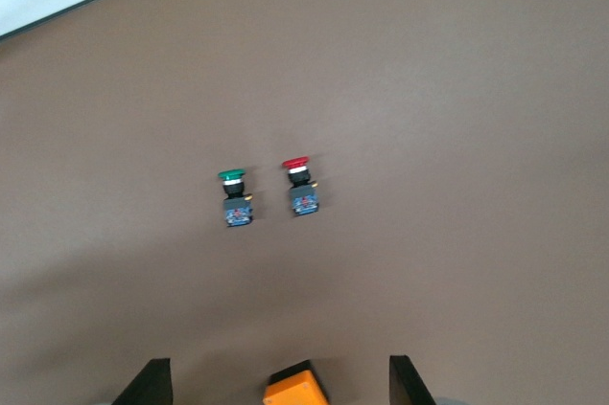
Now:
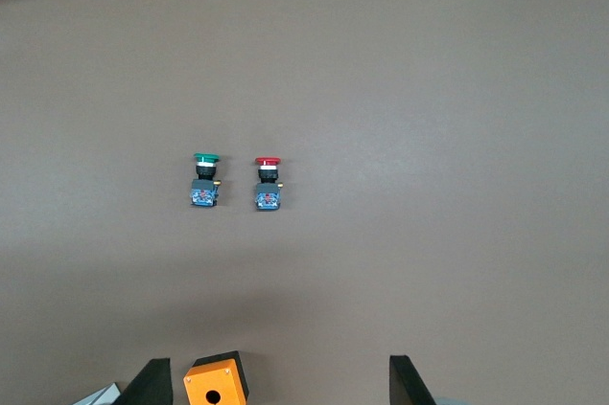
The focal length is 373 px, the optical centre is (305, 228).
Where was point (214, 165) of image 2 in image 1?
[241, 180]
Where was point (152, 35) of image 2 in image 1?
[143, 60]
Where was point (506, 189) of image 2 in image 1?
[564, 128]
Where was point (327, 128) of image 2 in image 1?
[350, 111]
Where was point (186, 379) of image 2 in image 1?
[266, 400]
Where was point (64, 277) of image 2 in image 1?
[124, 323]
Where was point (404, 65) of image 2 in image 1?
[419, 19]
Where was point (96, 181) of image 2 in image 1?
[128, 224]
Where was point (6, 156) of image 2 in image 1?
[38, 220]
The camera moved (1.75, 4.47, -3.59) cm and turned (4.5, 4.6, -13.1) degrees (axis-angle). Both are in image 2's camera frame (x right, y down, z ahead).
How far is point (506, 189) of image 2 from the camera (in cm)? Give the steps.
Same point in image 1: (564, 128)
Lens distortion: small
With the camera's turn undone = (564, 128) rotated by (-4.5, -4.6, 13.1) degrees = (531, 217)
Disparity in y = 217 - 189 = 28 px
Pixels from centre = 217 - 228 = -11 px
Depth = (focal length × move down - pixels from centre × move ahead) / disparity = (373 × 4.47 - (-11) × (-3.59)) / 28 = (1667.31 - 39.49) / 28 = 1627.82 / 28 = 58.1 cm
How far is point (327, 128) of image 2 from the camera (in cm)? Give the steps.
Same point in image 1: (350, 111)
Lens distortion: small
With the camera's turn undone = (350, 111) rotated by (-4.5, -4.6, 13.1) degrees = (341, 153)
Disparity in y = 153 - 128 = 25 px
Pixels from centre = 153 - 228 = -75 px
Depth = (focal length × move down - pixels from centre × move ahead) / disparity = (373 × 4.47 - (-75) × (-3.59)) / 25 = (1667.31 - 269.25) / 25 = 1398.06 / 25 = 55.9 cm
